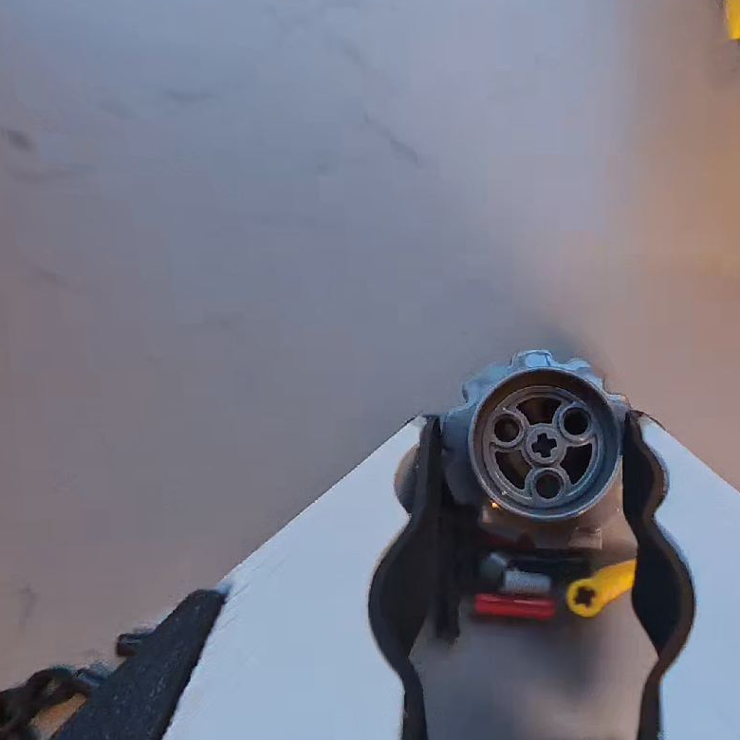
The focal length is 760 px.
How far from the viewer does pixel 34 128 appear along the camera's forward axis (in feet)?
0.614

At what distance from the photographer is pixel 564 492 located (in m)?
0.142

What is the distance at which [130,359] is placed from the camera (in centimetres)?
17.3

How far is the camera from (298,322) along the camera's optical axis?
0.171 m

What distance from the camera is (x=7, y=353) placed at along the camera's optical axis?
176mm

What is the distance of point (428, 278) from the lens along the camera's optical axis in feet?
0.558

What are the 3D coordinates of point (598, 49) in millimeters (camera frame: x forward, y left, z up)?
(179, -54, 70)

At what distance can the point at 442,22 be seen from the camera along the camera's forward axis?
18.4 cm

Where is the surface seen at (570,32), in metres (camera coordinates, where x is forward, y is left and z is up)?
(0.181, -0.048, 0.073)

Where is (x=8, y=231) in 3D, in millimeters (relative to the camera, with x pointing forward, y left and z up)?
(182, 68, 24)

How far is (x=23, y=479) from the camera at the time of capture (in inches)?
6.64

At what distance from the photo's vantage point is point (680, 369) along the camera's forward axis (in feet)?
0.520
